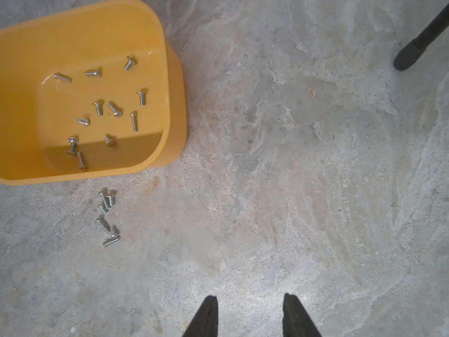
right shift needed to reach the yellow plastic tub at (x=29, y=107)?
No.
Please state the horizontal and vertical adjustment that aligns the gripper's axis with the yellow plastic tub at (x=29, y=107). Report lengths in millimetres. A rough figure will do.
Left by 313 mm, up by 45 mm.
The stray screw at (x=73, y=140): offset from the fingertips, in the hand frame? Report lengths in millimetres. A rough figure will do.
Left by 250 mm, up by 6 mm, forward by 227 mm.
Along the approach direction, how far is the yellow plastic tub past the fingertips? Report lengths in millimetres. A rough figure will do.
~247 mm.
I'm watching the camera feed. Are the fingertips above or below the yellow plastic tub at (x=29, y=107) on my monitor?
Below.
